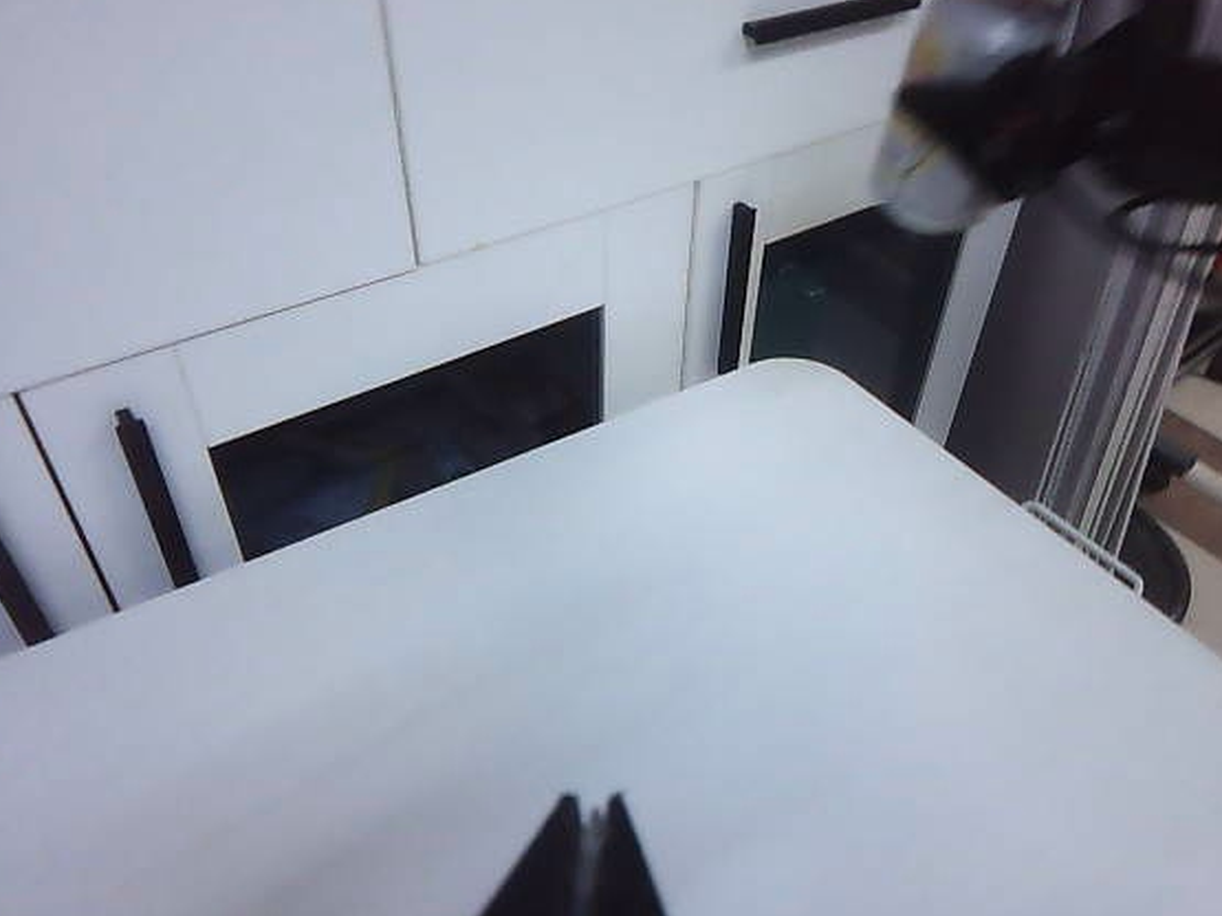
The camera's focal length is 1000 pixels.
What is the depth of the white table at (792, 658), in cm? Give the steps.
Physical span ≈ 60.9 cm
Opposite edges: (9, 658), (1216, 658)
Span in the image = 1216 - 9 = 1207 px
Distance = focal length × physical span / span in the image = 1000 × 60.9 / 1207 = 50.5 cm
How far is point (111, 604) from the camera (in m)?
0.550
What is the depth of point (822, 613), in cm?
53.7
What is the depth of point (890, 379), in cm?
100.1
